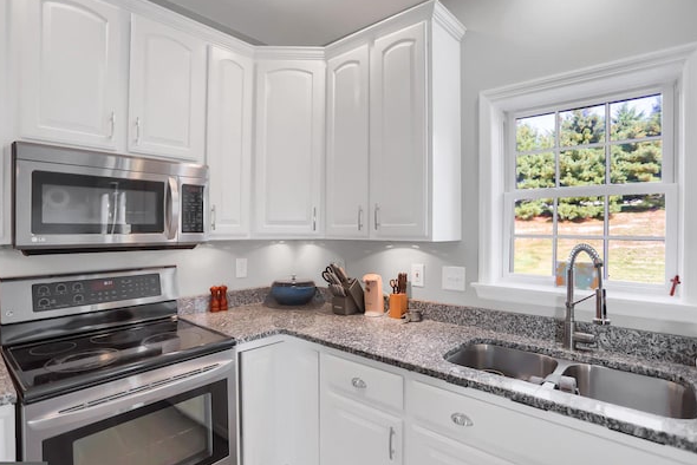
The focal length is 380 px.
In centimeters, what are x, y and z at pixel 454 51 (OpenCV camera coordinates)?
(55, -95, 201)

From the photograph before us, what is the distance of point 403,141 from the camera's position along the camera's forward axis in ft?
6.34

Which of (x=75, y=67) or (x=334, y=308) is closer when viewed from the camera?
(x=75, y=67)

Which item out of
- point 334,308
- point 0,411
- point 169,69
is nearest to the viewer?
point 0,411

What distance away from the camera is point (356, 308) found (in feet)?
7.45

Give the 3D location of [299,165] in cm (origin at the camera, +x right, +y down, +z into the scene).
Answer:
(-30, -40, 230)

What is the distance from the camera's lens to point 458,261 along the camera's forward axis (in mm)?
2067

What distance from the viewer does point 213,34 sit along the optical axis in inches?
80.2

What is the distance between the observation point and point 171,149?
1883 mm

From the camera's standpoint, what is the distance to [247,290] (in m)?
2.50

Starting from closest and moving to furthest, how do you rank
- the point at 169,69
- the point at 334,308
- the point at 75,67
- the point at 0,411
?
1. the point at 0,411
2. the point at 75,67
3. the point at 169,69
4. the point at 334,308

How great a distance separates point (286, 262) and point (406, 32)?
164 centimetres

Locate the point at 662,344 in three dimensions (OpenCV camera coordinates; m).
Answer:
(1.22, 0.43, 1.49)

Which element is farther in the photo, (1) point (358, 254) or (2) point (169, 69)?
(1) point (358, 254)

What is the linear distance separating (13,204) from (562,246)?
2368mm

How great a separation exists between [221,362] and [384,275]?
3.68 ft

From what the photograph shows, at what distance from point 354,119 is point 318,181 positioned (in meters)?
0.42

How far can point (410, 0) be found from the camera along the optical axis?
86.1 inches

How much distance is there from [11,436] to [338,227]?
160 centimetres

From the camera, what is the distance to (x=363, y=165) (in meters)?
2.11

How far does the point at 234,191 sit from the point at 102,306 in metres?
0.87

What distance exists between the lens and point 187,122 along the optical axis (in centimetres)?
194

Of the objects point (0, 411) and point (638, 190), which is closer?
point (0, 411)
